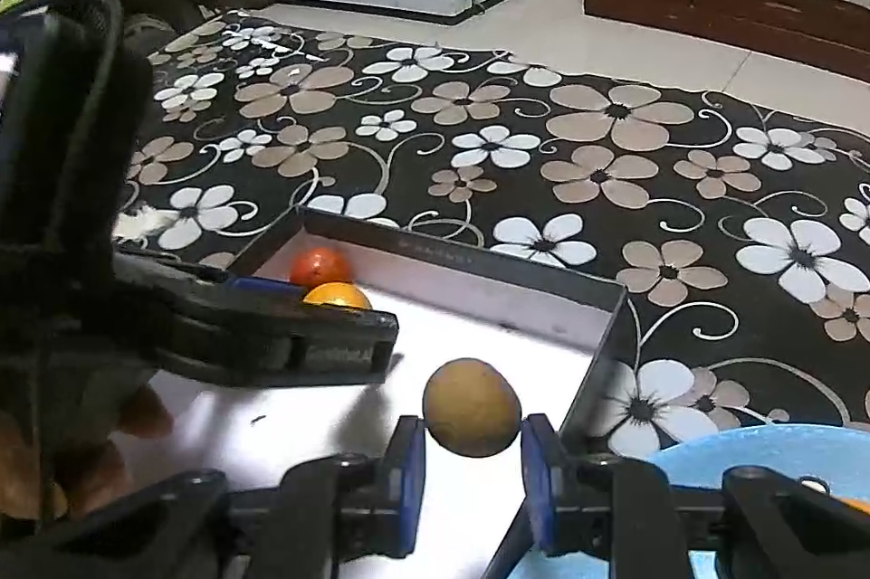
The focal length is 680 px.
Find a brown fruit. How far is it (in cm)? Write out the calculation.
Location: (469, 406)
Endpoints: (438, 369), (502, 451)
Span in the image = sqrt((502 - 438)^2 + (451 - 369)^2) = 104 px
Physical span: about 2.3 cm
Depth = focal length * physical span / span in the image = 680 * 2.3 / 104 = 15.0 cm
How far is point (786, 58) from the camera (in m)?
1.56
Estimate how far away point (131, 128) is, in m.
0.14
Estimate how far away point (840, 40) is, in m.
1.43
